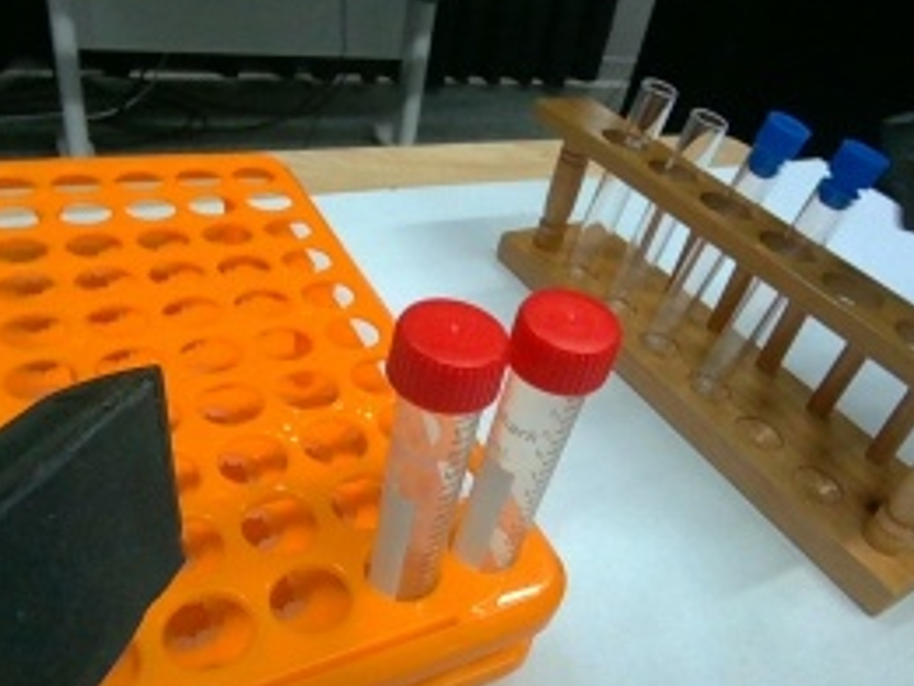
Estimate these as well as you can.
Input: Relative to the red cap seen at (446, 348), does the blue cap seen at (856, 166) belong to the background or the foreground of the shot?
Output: the background
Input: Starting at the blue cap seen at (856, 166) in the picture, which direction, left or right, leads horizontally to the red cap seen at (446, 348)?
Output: left
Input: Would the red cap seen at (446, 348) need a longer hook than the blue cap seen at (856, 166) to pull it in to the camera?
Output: no
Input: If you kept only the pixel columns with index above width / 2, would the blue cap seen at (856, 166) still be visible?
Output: yes
